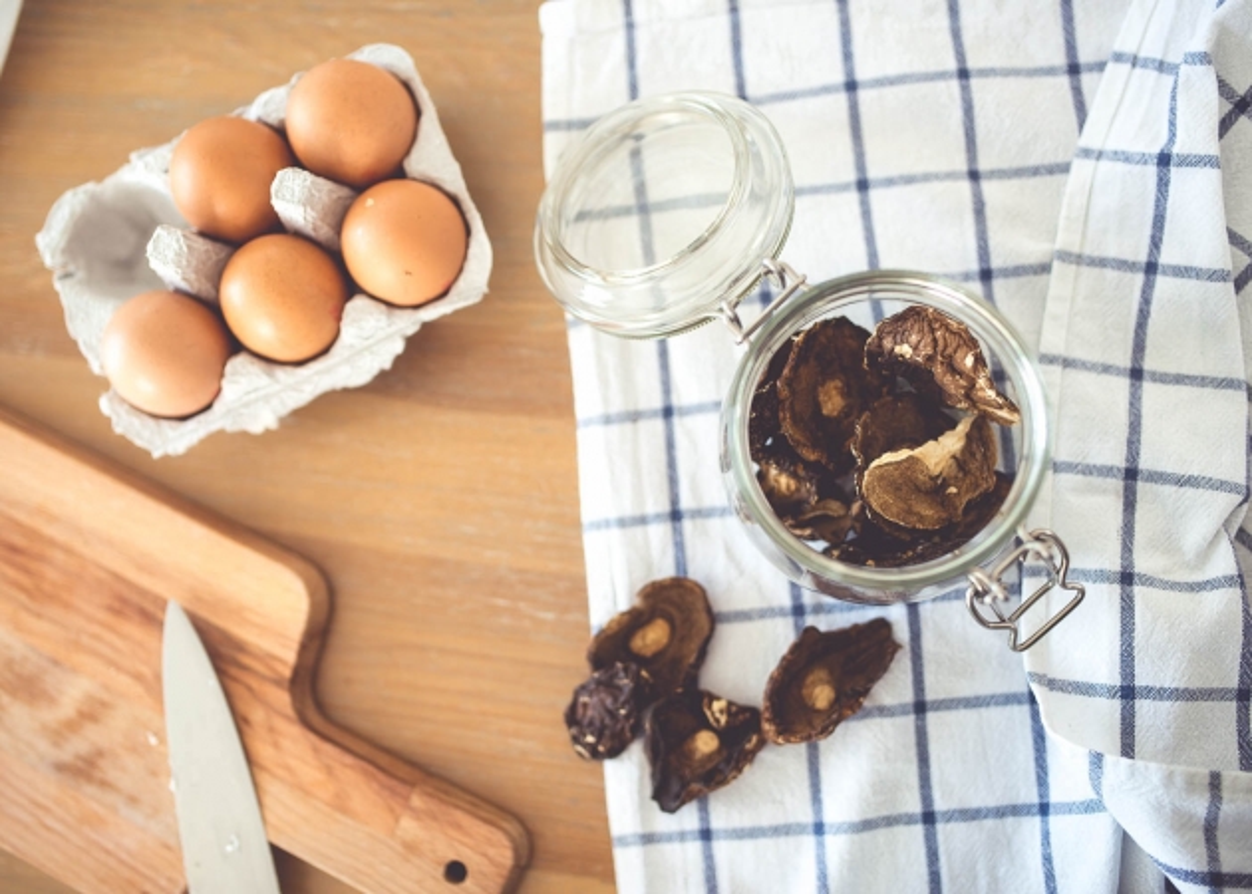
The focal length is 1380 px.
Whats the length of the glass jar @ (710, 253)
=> 215 millimeters
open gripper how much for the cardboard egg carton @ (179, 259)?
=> 110 millimeters
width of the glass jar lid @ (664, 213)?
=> 92 millimeters
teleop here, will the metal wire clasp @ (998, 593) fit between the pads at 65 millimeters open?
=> yes
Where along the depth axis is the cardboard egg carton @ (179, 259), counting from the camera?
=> 463 millimeters
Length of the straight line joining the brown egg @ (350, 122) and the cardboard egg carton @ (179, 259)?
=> 73 millimeters
